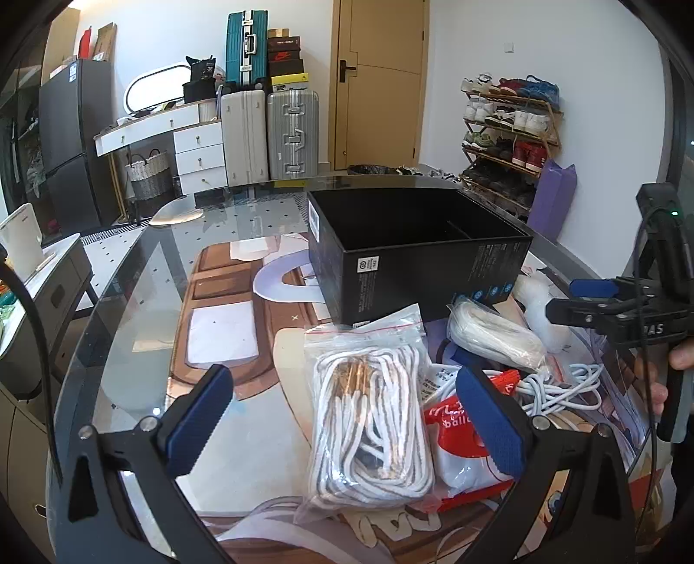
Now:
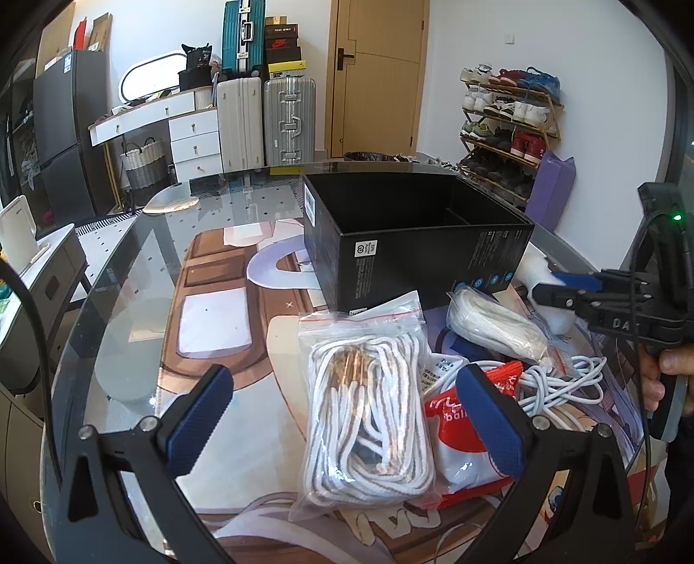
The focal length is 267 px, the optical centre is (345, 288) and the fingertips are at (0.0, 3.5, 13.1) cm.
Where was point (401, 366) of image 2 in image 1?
[401, 376]
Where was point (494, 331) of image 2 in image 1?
[492, 341]
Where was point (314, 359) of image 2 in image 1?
[319, 369]
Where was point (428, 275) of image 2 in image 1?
[429, 288]
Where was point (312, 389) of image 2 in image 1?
[317, 398]
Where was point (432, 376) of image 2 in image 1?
[432, 385]
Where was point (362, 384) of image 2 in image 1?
[364, 393]
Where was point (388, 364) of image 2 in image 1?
[389, 374]
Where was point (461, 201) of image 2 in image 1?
[462, 215]
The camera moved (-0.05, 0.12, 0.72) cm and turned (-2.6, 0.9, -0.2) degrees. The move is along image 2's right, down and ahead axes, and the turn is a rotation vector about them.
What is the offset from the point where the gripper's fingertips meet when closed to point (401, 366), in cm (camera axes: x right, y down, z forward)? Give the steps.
Same point in image 1: (401, 376)
Lens distortion: small
Corrected for the turn = (401, 376) rotated by (2.6, -0.9, 0.2) degrees = (396, 363)
Disparity in x = 396 - 401 = -5 px, too small to triangulate
Depth by eye ~ 12.6 cm
Right of the camera ~ 2.7 cm
Down from the camera ~ 3.9 cm
Offset = (right, down, depth) - fingertips = (2.7, 3.9, 12.6) - (0.0, 3.5, 13.1) = (2.7, 0.4, -0.5) cm
If I closed now, would that point be between the fingertips? maybe
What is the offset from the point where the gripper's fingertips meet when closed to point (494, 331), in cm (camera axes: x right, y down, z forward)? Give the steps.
Same point in image 1: (492, 341)
Lens distortion: too large to triangulate
Depth by eye ~ 14.7 cm
Right of the camera ~ 9.3 cm
Down from the camera ~ 2.7 cm
Offset = (right, down, depth) - fingertips = (9.3, 2.7, 14.7) - (0.0, 3.5, 13.1) = (9.3, -0.8, 1.6) cm
If I closed now, would that point be between the fingertips? no
